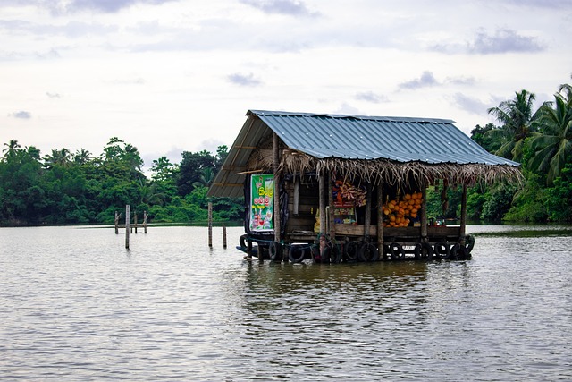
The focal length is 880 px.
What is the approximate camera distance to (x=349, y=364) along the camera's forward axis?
37.3 ft

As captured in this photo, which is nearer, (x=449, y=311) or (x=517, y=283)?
(x=449, y=311)

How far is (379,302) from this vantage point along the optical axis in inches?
674

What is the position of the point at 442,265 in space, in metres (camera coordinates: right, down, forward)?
(4.60, 2.17, 25.80)

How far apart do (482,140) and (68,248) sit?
44804 mm

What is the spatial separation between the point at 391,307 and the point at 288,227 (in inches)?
447

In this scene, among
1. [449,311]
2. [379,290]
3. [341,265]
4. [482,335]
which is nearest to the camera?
[482,335]

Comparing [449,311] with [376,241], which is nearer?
[449,311]

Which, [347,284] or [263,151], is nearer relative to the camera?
[347,284]

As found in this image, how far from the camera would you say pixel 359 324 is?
14492 millimetres

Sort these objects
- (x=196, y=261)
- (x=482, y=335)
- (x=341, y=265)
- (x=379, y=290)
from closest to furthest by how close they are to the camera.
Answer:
(x=482, y=335) → (x=379, y=290) → (x=341, y=265) → (x=196, y=261)

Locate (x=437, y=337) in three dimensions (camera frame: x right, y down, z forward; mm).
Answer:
(2255, 2182, 13102)

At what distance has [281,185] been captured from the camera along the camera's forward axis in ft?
90.5

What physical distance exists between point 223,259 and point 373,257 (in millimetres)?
7538

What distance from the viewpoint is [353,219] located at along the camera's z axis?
87.6 ft

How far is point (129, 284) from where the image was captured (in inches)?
895

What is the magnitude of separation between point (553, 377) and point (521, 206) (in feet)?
193

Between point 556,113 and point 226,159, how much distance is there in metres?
34.6

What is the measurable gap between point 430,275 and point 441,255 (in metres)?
5.78

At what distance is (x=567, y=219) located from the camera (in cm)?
6275

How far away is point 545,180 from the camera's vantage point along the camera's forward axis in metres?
63.7

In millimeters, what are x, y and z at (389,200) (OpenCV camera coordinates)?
(3204, 305, 27312)

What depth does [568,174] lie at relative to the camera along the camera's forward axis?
2355 inches
